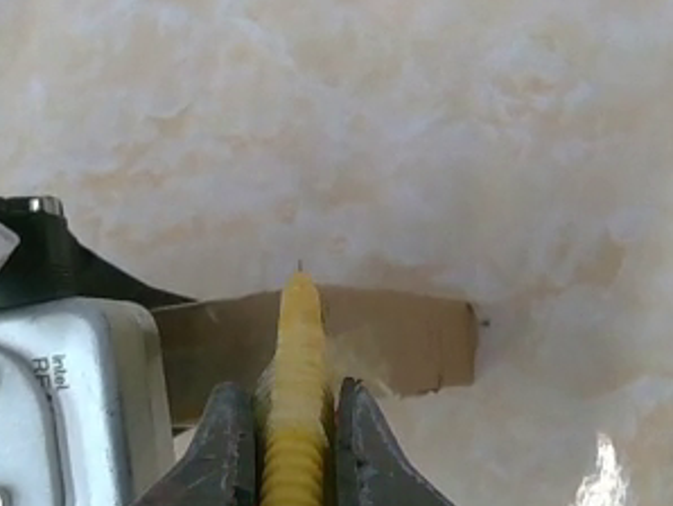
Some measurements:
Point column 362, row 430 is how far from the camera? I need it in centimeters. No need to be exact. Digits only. 12
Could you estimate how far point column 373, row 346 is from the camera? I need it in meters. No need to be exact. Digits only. 0.26
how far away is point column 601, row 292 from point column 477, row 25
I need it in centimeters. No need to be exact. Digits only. 12
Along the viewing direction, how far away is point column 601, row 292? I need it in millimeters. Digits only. 321
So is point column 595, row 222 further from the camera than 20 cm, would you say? Yes.
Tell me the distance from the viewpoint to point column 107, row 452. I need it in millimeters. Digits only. 141
